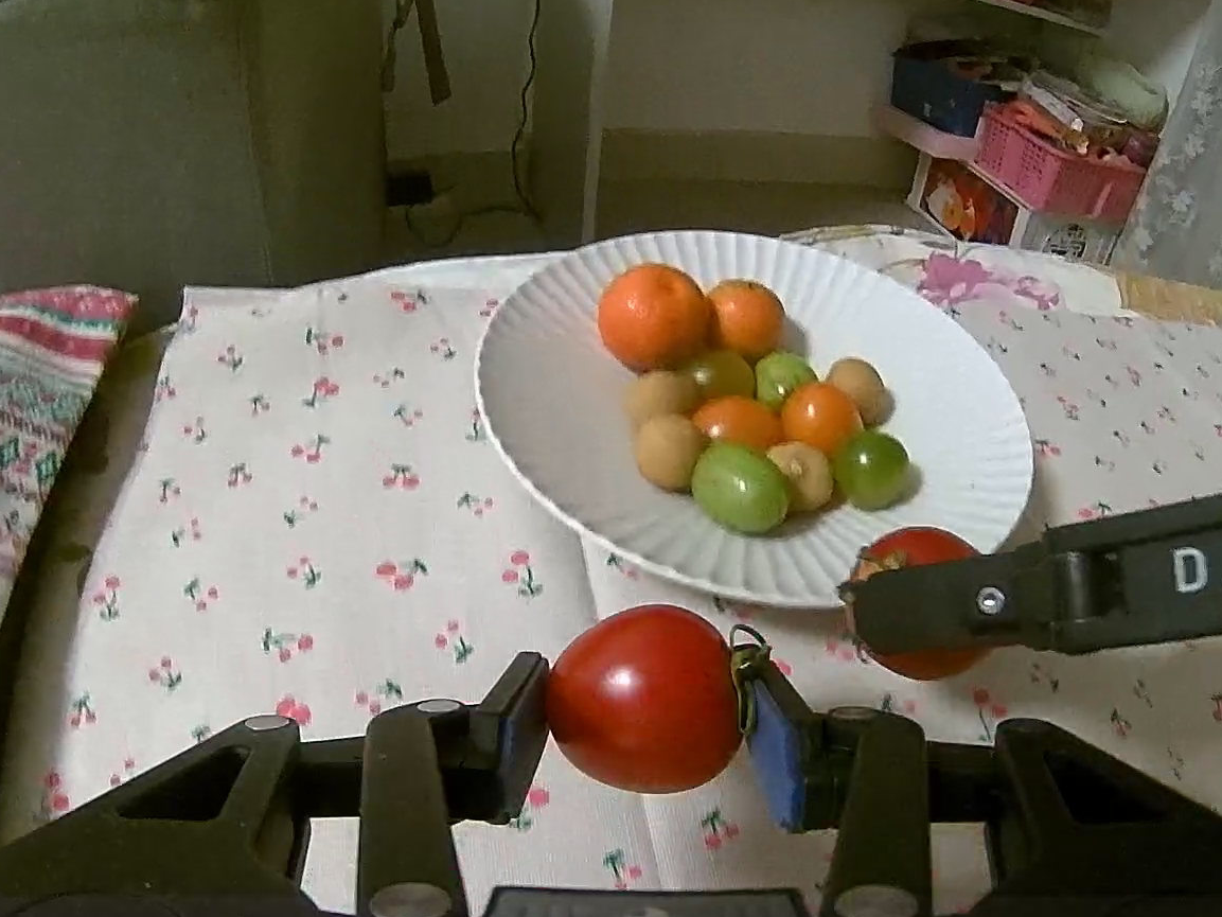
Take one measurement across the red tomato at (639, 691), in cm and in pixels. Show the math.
True size ~ 3.5 cm
Endpoints: (630, 608), (650, 793)
Apparent size = sqrt((650 - 630)**2 + (793 - 608)**2) = 186 px
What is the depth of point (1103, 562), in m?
0.098
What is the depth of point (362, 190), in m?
0.660
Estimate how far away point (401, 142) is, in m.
1.082
